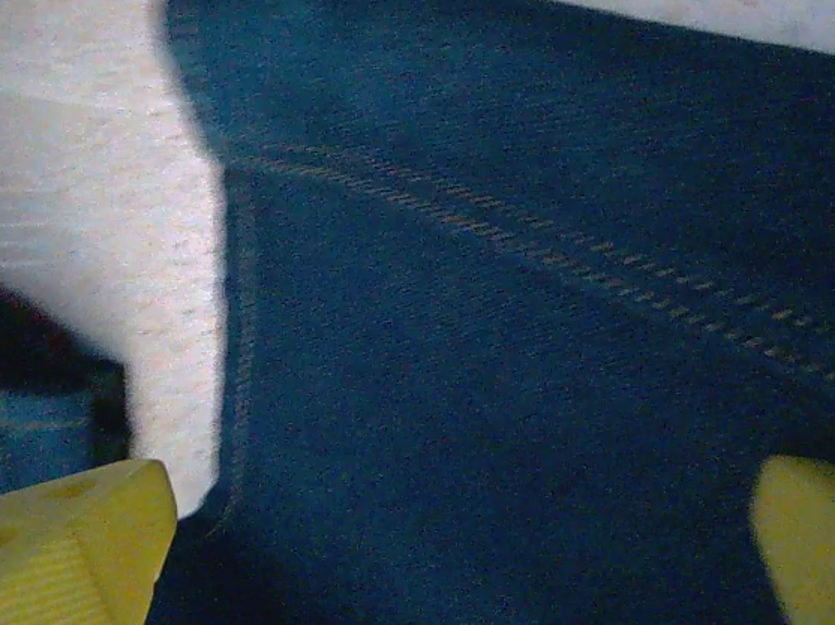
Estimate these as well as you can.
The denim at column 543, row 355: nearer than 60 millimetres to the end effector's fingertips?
yes
